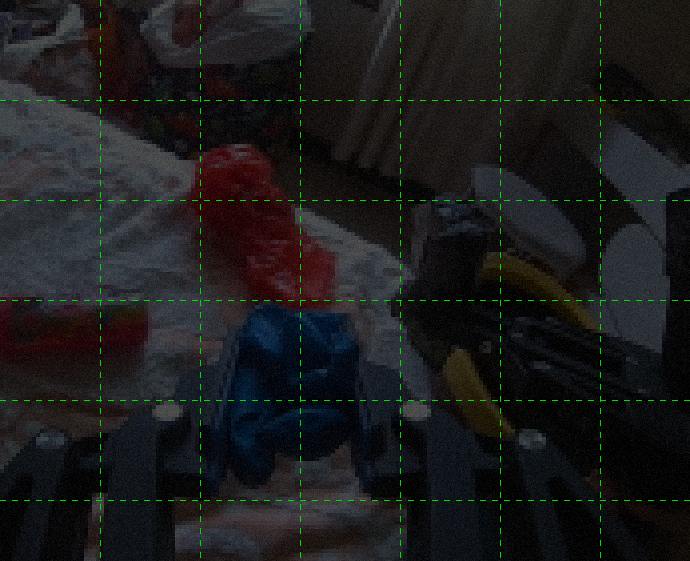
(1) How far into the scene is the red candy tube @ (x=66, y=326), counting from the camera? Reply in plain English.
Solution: Approximately 0.157 metres.
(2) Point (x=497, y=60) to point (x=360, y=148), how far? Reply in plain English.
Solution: About 0.581 metres.
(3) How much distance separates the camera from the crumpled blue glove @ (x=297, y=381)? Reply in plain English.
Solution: 0.092 metres, roughly.
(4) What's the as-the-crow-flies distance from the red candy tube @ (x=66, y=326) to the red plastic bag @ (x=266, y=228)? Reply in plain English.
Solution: Best guess: 0.152 metres.
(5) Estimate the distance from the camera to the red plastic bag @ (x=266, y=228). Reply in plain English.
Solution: 0.269 metres.
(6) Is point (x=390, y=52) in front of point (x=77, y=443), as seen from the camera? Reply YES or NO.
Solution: NO
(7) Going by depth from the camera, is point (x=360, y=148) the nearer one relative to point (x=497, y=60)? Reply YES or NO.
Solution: NO
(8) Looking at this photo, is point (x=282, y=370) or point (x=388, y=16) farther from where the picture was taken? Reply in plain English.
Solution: That would be point (x=388, y=16).
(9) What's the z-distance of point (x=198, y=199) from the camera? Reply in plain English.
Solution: Roughly 0.265 metres.
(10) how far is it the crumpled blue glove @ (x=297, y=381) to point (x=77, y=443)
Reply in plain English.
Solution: roughly 0.054 metres
